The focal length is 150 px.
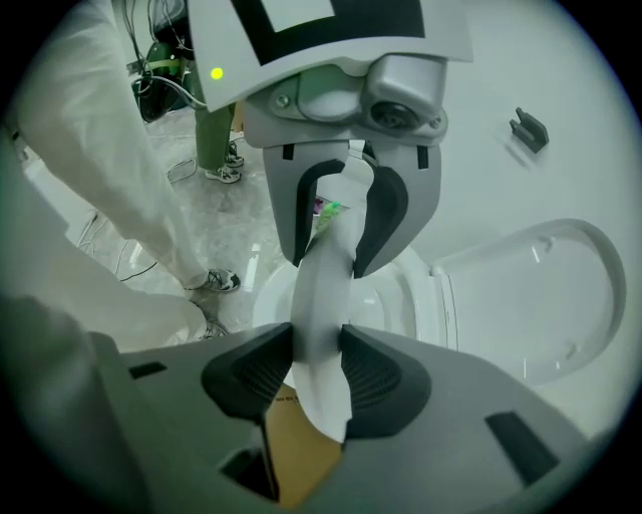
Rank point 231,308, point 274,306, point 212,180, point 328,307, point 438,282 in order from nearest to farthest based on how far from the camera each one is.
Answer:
point 328,307 < point 274,306 < point 438,282 < point 231,308 < point 212,180

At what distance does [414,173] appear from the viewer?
7.3 centimetres

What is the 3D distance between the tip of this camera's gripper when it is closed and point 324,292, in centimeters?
2.6

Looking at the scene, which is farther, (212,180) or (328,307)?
(212,180)

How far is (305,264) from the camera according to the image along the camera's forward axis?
12.0cm

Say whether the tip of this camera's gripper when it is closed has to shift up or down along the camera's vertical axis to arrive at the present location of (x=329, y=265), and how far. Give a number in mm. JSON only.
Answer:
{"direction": "up", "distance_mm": 43}

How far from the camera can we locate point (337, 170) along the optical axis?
8.4 cm

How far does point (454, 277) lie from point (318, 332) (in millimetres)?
493

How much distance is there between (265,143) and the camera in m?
0.068

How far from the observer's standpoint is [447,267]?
15.12 inches

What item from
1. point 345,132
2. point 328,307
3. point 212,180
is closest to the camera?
point 345,132

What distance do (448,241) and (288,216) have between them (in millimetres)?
872

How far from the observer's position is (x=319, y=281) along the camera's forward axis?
0.364 ft

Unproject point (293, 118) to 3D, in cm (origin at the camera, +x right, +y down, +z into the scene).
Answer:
(-1.3, -6.4, 5.8)

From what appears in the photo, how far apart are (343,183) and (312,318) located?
949 millimetres

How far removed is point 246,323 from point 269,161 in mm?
675

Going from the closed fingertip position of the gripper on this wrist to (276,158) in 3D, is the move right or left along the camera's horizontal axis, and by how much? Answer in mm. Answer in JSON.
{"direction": "left", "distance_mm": 19}

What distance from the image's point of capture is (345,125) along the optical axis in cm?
6.1

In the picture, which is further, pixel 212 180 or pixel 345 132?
pixel 212 180

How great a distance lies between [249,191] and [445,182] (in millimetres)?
1173

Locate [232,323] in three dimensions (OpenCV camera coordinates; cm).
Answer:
(-37.9, 30.1, 55.4)

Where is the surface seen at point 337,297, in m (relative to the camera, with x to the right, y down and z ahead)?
(0.012, 0.034, 0.112)

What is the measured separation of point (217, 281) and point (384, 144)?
0.706 meters

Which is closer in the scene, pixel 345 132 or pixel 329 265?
pixel 345 132

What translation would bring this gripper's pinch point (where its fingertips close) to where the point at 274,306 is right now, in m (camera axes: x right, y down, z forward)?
(-0.089, 0.057, 0.185)

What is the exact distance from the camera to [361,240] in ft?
0.401

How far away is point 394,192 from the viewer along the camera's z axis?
0.087 meters
